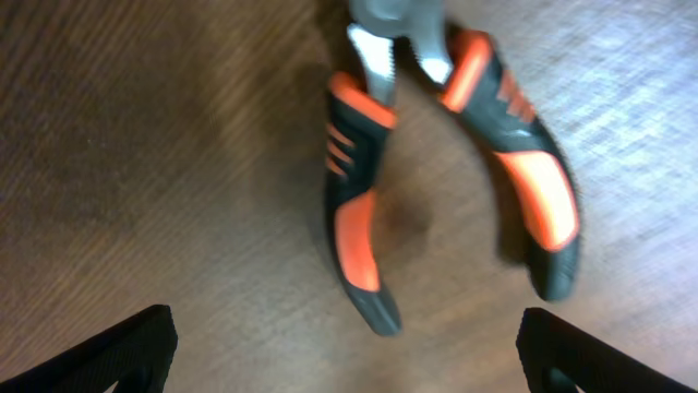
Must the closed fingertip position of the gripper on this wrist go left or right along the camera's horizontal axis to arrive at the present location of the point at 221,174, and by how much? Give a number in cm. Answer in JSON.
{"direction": "left", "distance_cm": 3.9}

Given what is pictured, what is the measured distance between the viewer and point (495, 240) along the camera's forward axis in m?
0.12

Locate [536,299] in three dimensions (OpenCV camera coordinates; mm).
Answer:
(75, 41, 139)

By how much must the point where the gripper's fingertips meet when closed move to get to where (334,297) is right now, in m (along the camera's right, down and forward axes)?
(-0.004, 0.006, 0.046)

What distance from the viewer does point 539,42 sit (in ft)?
0.30

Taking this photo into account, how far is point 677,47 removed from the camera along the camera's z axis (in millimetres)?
90

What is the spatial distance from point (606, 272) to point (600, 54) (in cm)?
8.3

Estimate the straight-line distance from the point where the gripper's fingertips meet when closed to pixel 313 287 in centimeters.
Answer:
4.5

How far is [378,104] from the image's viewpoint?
0.288 feet

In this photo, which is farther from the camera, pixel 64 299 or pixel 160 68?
pixel 64 299

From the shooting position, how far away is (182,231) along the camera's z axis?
12.6 cm

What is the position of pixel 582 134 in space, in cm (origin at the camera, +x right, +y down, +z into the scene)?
(7.0, -1.8, 10.3)

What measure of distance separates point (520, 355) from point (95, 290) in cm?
15.7

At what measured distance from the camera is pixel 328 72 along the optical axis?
0.10 metres

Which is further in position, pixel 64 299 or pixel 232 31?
pixel 64 299

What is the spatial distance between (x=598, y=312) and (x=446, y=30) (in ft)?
0.42

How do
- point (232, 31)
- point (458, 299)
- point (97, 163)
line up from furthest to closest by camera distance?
point (458, 299) > point (97, 163) > point (232, 31)

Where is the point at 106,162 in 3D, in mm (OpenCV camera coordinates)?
(-76, -11, 112)

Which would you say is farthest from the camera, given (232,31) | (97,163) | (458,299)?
(458,299)

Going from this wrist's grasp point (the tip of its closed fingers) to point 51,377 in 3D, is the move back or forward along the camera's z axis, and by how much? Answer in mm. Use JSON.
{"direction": "back", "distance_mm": 36}

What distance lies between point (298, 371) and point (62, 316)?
0.11 meters

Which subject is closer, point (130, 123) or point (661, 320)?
point (130, 123)

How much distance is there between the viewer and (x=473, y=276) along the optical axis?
5.26 inches

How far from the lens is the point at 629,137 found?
0.339 ft

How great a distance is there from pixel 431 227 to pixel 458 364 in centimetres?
8.1

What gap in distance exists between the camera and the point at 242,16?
0.293ft

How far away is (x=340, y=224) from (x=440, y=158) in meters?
0.04
